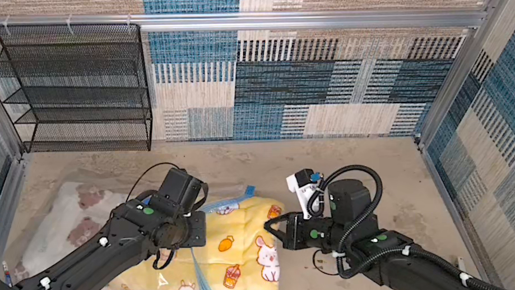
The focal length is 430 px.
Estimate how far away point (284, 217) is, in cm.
81.2
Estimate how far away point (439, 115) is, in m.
1.185
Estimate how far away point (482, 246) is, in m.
1.027
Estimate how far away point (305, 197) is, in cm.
79.4
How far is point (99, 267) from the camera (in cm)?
52.5
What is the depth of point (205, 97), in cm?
115.0
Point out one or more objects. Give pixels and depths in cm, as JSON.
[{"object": "white bear print blanket", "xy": [78, 207], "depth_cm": 103.9}, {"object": "black wire shelf rack", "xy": [62, 90], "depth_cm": 112.5}]
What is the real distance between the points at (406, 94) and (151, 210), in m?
0.858
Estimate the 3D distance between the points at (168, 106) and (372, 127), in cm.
59.4
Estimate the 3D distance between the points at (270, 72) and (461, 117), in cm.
50.3
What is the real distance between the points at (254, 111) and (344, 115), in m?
0.260
